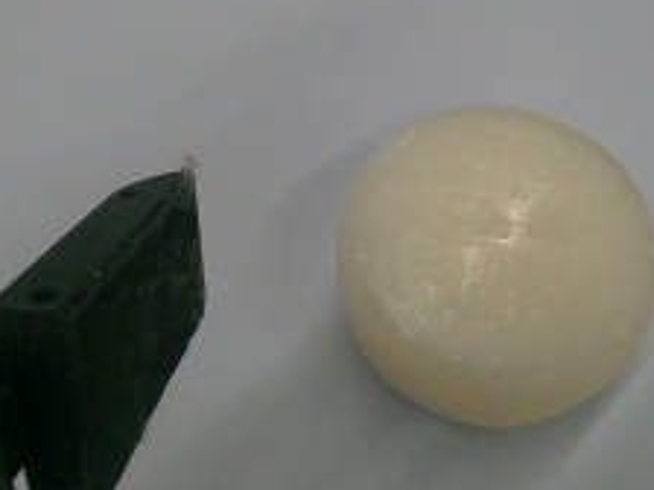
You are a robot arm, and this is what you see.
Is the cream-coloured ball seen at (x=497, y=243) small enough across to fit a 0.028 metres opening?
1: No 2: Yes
1: No
